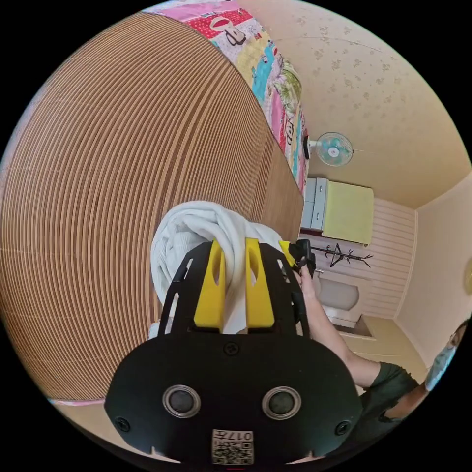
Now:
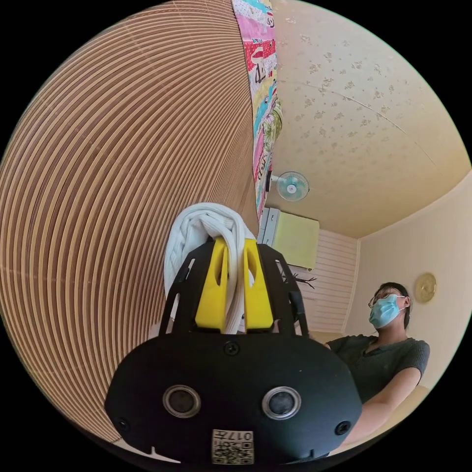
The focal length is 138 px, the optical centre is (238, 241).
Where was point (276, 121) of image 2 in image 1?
[291, 80]
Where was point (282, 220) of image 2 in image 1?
[332, 190]
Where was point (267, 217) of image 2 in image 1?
[314, 188]
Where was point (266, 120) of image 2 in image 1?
[277, 80]
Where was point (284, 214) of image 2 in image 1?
[333, 184]
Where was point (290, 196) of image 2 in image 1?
[333, 161]
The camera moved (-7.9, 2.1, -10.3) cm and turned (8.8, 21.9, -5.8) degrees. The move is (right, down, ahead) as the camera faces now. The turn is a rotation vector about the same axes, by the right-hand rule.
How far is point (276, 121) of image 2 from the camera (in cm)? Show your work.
In image 1: (291, 80)
Lens distortion: too large to triangulate
Depth ≈ 74.1 cm
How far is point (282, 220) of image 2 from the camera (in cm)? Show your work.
In image 1: (332, 190)
Lens distortion: too large to triangulate
Depth ≈ 266.0 cm
